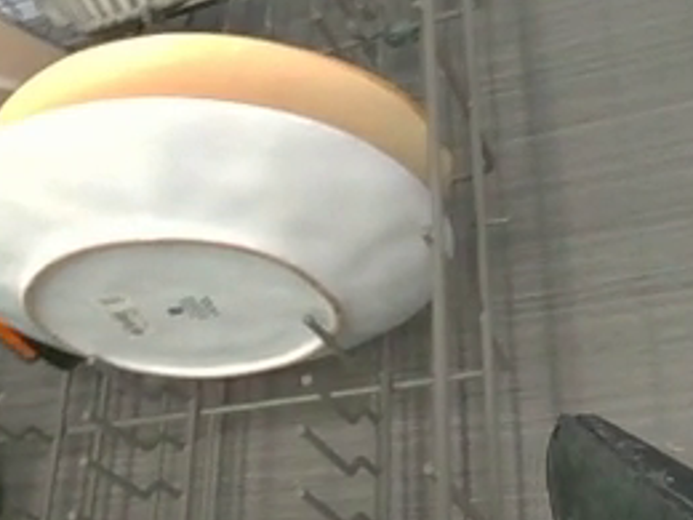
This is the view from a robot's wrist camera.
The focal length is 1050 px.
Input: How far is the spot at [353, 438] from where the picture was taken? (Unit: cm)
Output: approximately 53 cm
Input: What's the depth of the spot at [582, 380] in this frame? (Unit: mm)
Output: approximately 500 mm
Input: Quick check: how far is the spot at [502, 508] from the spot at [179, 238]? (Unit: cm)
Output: approximately 21 cm
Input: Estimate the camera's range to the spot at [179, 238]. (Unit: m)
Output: approximately 0.36 m
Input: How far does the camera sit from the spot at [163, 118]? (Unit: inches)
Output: approximately 13 in
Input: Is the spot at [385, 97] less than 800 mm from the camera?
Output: yes
